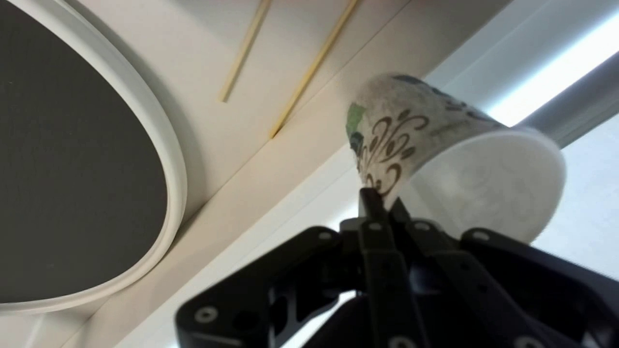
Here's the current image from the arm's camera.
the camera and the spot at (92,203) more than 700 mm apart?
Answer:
no
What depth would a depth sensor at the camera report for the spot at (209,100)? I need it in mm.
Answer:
342 mm
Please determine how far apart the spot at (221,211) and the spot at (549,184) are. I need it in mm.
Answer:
306 mm
